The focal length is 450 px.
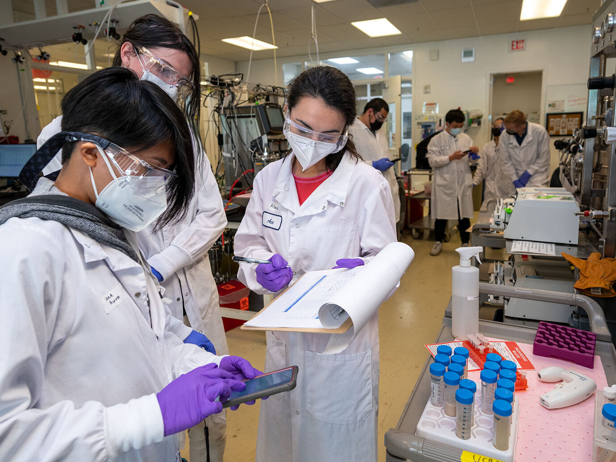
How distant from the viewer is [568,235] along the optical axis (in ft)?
7.09

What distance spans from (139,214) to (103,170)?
0.10m

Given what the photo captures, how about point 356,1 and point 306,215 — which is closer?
point 306,215

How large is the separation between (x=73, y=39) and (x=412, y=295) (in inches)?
130

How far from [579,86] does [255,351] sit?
6541 millimetres

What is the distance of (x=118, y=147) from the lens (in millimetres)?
715

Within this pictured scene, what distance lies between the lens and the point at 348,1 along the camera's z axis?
5181mm

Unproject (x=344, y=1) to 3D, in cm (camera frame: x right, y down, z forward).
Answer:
(41, -258, 518)

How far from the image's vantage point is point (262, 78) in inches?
356

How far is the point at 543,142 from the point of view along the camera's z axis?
473cm

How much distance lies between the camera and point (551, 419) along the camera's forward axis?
0.91 m

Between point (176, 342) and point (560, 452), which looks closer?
point (560, 452)

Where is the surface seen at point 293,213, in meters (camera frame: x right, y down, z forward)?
(-0.04, -0.05, 1.37)

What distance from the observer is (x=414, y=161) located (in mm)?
8155

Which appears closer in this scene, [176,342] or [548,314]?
[176,342]

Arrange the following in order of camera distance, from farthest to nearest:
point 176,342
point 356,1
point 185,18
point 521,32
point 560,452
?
point 521,32 → point 356,1 → point 185,18 → point 176,342 → point 560,452

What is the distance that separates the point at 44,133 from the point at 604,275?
2.04 metres

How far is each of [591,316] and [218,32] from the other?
20.8ft

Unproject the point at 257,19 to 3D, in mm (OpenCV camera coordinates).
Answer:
(-602, -2509, 5425)

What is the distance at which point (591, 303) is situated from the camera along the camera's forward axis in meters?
1.30

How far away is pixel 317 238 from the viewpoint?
1.35 metres

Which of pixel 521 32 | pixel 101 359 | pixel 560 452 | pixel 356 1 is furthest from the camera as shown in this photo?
pixel 521 32

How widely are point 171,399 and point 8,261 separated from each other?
30cm
